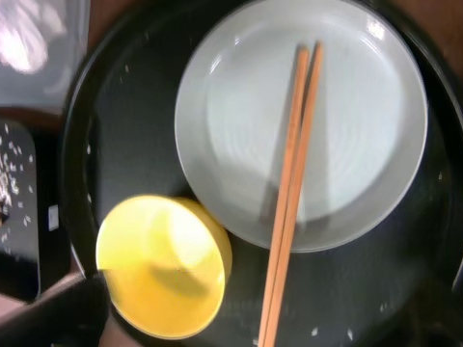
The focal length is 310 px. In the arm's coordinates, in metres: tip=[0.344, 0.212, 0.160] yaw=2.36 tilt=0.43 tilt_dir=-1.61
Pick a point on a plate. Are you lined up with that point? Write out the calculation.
Plate: pixel (233, 96)
Going straight down, the gripper lands at: (317, 194)
Error right in the image ≈ -0.070 m
Error up in the image ≈ 0.078 m
Image right, in the arm's axes = (cos(yaw), sin(yaw)) = (cos(2.36), sin(2.36)) = (-0.710, 0.704)
Image up, in the arm's axes = (-sin(yaw), cos(yaw)) = (-0.704, -0.710)
Move = error right × image right + error up × image up = -0.070 × (-0.710, 0.704) + 0.078 × (-0.704, -0.710) = (-0.005, -0.105) m
Goal = tip + move = (0.344, 0.212) + (-0.005, -0.105) = (0.339, 0.107) m
Distance to move = √((-0.005)² + (-0.105)²) = 0.105 m
Lined up (within 0.02 m)? 0.105 ≥ 0.02, so no
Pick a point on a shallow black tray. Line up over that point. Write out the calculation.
Shallow black tray: pixel (351, 282)
Going straight down, the gripper lands at: (317, 194)
Error right in the image ≈ 0.030 m
Error up in the image ≈ -0.072 m
Image right, in the arm's axes = (cos(yaw), sin(yaw)) = (cos(2.36), sin(2.36)) = (-0.710, 0.704)
Image up, in the arm's axes = (-sin(yaw), cos(yaw)) = (-0.704, -0.710)
Move = error right × image right + error up × image up = 0.030 × (-0.710, 0.704) + (-0.072) × (-0.704, -0.710) = (0.029, 0.072) m
Goal = tip + move = (0.344, 0.212) + (0.029, 0.072) = (0.373, 0.284) m
Distance to move = √(0.029² + 0.072²) = 0.078 m
Lined up to begin with (within 0.02 m)? 0.078 ≥ 0.02, so no
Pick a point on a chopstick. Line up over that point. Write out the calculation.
Chopstick: pixel (268, 331)
Going straight down, the gripper lands at: (317, 194)
Error right in the image ≈ -0.029 m
Error up in the image ≈ -0.104 m
Image right, in the arm's axes = (cos(yaw), sin(yaw)) = (cos(2.36), sin(2.36)) = (-0.710, 0.704)
Image up, in the arm's axes = (-sin(yaw), cos(yaw)) = (-0.704, -0.710)
Move = error right × image right + error up × image up = -0.029 × (-0.710, 0.704) + (-0.104) × (-0.704, -0.710) = (0.094, 0.053) m
Goal = tip + move = (0.344, 0.212) + (0.094, 0.053) = (0.438, 0.265) m
Distance to move = √(0.094² + 0.053²) = 0.108 m
Lined up to begin with (within 0.02 m)? 0.108 ≥ 0.02, so no
